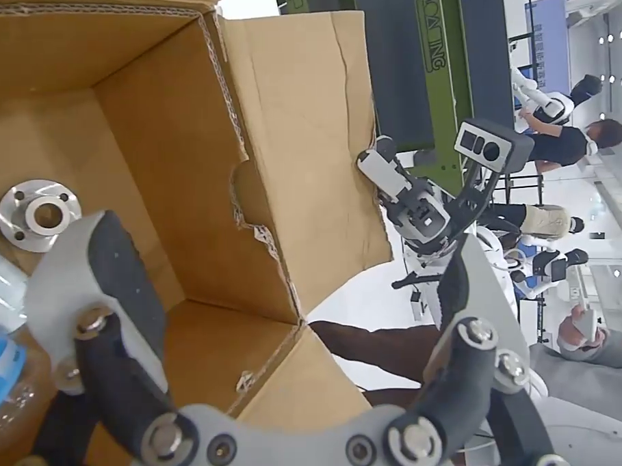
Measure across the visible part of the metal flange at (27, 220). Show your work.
Physical span ≈ 5.6 cm
Edge pixels: (8, 241), (62, 184)
Span in the image = √((62 - 8)² + (241 - 184)²) = 79 px
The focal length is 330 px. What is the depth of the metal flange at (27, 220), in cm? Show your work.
Distance = focal length · physical span / span in the image = 330 · 5.6 / 79 = 23.4 cm
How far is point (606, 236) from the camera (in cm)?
493.4
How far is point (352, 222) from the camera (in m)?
0.307
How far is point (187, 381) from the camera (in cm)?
23.8
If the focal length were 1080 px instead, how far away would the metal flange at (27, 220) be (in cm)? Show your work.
Distance = focal length · physical span / span in the image = 1080 · 5.6 / 79 = 76.6 cm
